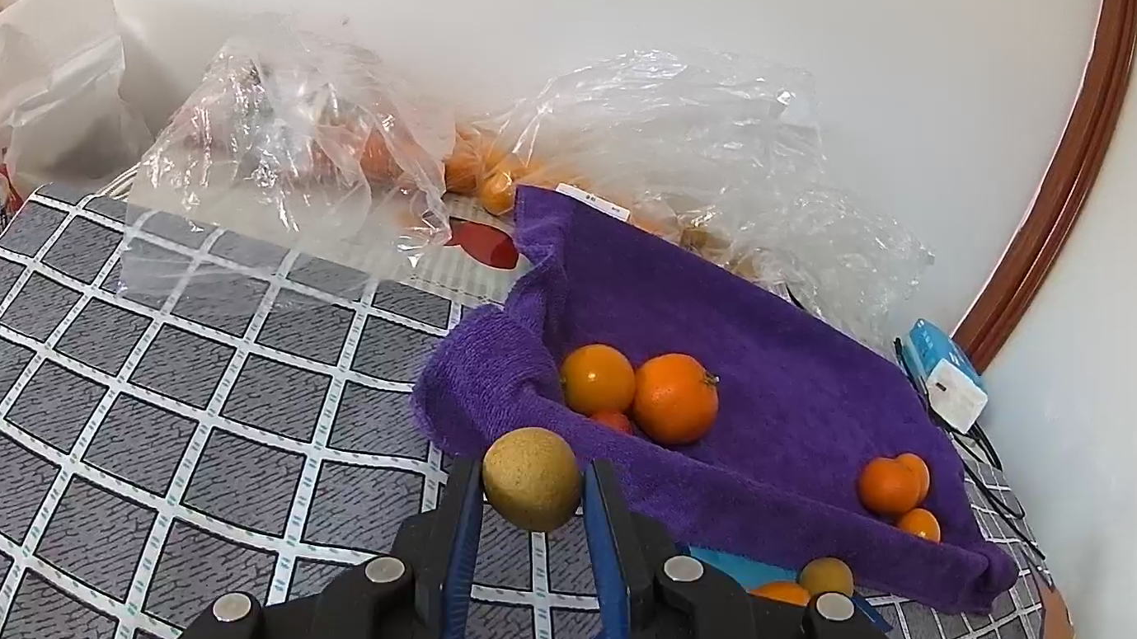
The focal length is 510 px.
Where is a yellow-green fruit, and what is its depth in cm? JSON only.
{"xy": [532, 472], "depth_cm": 11.2}
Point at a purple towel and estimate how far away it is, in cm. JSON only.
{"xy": [811, 406], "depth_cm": 31.2}
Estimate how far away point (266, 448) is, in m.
0.156
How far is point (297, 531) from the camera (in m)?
0.138
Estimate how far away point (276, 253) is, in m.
0.218
